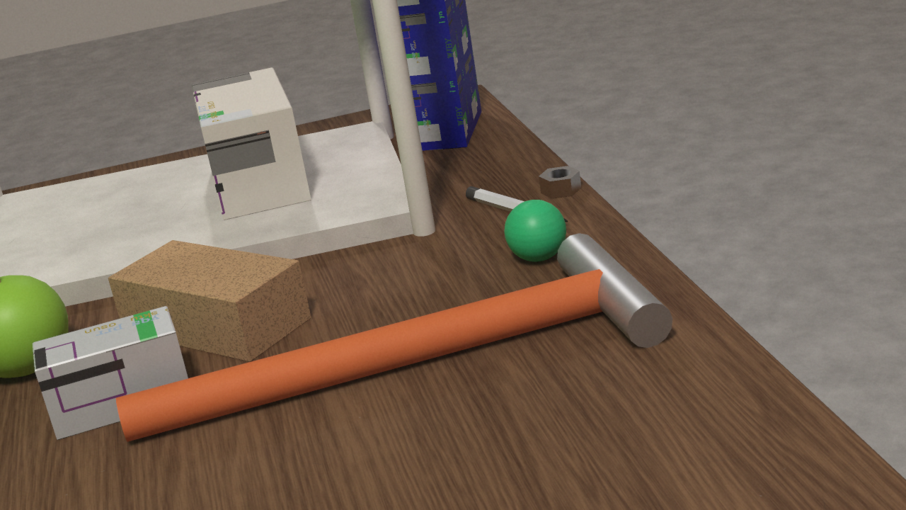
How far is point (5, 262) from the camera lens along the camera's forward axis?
93.0 centimetres

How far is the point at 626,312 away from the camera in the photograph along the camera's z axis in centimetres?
71.1

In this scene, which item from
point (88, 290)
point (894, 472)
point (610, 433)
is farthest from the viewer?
point (88, 290)

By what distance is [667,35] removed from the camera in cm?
414.8

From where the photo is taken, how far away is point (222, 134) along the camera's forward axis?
917 millimetres

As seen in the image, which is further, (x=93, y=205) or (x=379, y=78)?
(x=379, y=78)

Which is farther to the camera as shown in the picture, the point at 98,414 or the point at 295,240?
the point at 295,240

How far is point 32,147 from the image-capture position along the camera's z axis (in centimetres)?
406.8

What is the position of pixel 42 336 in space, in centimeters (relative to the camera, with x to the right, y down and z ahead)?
(-24.5, 4.9, 77.4)

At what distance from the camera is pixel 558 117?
3.582 m

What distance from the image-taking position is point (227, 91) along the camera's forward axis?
38.63 inches

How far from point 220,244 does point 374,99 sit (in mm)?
241

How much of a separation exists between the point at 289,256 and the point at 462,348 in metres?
0.208

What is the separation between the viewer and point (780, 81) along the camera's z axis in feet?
11.766

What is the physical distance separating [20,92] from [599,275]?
4.342m

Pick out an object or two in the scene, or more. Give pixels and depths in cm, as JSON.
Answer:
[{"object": "box", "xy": [105, 368], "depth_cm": 71.4}, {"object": "hammer", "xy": [409, 343], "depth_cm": 72.3}]

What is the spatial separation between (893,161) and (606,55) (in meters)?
1.275

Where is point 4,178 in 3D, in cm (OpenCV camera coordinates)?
(-132.3, -22.4, 382.2)
